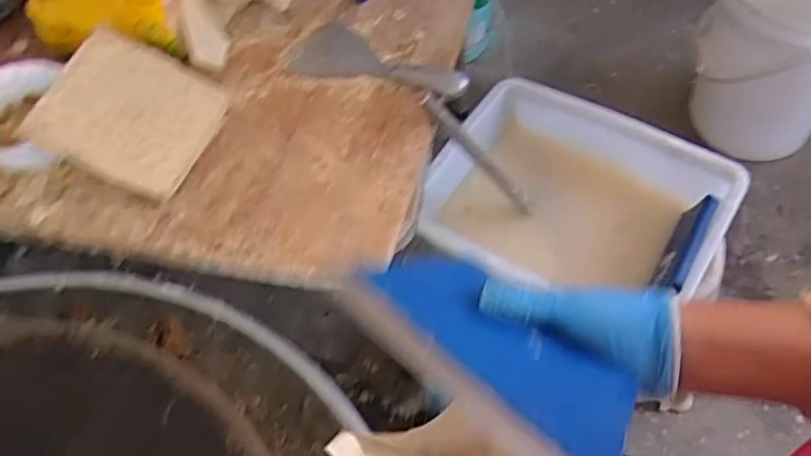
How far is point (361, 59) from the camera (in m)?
0.739
